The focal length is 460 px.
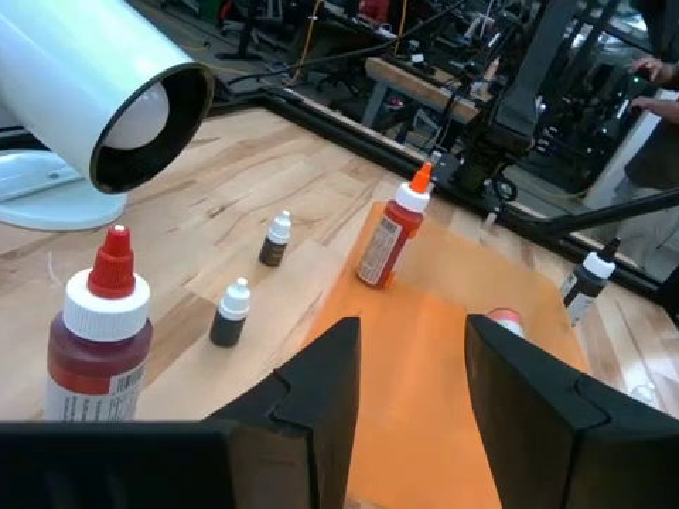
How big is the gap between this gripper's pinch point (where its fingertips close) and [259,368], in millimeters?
208

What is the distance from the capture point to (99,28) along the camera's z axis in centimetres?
27.8

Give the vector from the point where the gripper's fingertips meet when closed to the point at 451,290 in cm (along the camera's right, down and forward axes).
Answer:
(9.5, 1.6, 34.6)

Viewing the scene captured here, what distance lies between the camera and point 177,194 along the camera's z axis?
17.36 inches

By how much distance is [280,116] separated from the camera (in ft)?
2.58

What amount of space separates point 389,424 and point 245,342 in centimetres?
11.0

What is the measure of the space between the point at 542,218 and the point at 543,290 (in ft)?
1.32

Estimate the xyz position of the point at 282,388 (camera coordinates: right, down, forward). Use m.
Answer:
(-0.009, 0.020, 0.070)

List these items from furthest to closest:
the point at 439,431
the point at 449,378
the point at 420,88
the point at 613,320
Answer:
the point at 420,88 > the point at 613,320 > the point at 449,378 > the point at 439,431

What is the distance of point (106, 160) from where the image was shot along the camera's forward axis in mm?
312

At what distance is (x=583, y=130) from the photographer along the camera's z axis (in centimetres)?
367.2

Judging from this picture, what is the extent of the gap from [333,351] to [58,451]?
5.3 centimetres

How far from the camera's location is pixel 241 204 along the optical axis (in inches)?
18.50

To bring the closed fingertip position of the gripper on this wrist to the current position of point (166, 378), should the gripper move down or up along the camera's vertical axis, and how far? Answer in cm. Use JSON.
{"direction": "down", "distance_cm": 5.0}

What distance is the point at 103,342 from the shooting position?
171 millimetres

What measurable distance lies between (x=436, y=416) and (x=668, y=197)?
558mm

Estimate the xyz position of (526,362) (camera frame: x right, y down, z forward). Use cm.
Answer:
(3.2, 1.9, 7.6)

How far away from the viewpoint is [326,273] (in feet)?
1.38

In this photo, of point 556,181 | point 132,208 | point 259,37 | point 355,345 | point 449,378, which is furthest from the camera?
point 259,37

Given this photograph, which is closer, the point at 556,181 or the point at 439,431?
the point at 439,431

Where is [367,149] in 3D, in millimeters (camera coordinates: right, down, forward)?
(47, -176, 769)

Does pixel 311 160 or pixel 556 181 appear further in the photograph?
pixel 556 181

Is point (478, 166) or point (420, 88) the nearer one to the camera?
point (478, 166)

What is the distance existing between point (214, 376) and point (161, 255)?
0.12 m

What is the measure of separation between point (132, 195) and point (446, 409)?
1.034ft

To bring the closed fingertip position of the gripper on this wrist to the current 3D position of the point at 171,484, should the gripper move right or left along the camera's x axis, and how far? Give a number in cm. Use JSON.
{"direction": "left", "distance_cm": 3.2}

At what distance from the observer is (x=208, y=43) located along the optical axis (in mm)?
4596
